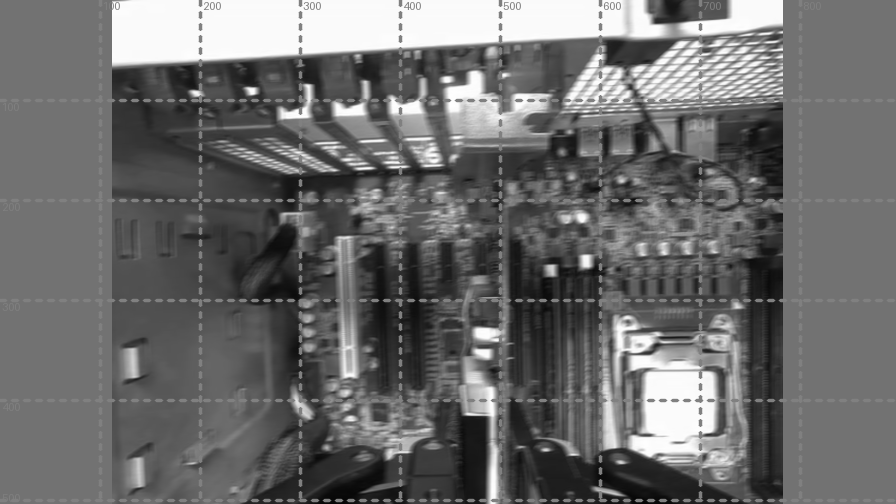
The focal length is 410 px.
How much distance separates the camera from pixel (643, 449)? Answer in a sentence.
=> That's 24.9cm.
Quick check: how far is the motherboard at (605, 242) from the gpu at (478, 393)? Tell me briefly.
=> Somewhere around 15.5cm.
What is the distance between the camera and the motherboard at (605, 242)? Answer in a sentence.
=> Its depth is about 25.0cm.
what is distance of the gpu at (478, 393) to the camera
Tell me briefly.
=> Roughly 13.2cm from the viewpoint.
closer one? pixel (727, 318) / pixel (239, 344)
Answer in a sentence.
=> Pixel (239, 344) is in front.
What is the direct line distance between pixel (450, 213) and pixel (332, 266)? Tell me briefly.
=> ~7.9cm
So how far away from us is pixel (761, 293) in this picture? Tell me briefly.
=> 24.2cm.
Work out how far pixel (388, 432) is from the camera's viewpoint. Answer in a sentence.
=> That's 26.2cm.
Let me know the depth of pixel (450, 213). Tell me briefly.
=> 25.6cm.
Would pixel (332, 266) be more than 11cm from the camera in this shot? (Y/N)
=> Y.
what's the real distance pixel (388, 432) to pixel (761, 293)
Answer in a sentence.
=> The distance is about 24.2cm.
